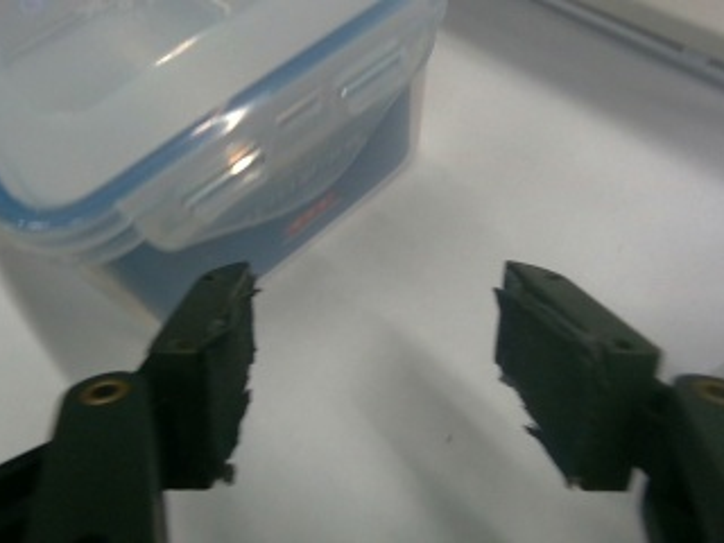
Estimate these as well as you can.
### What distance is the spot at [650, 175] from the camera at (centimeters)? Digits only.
16.9

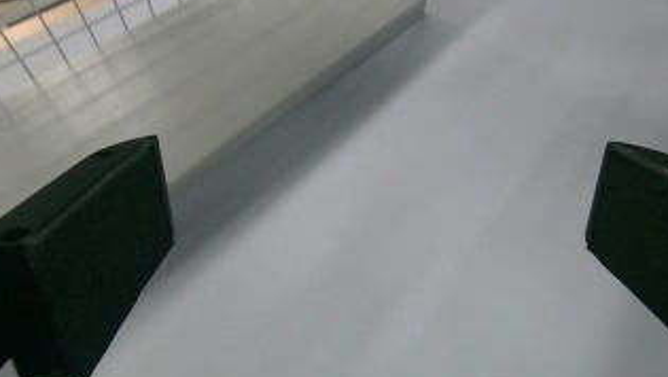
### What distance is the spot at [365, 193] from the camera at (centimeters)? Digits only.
27.9

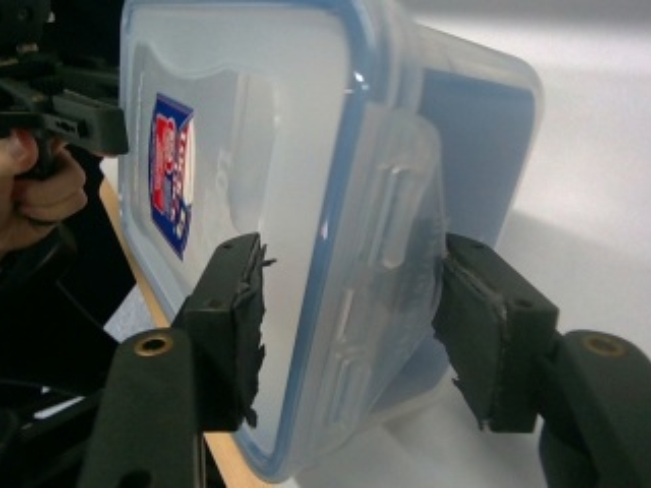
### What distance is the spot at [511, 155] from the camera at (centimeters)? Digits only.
11.9

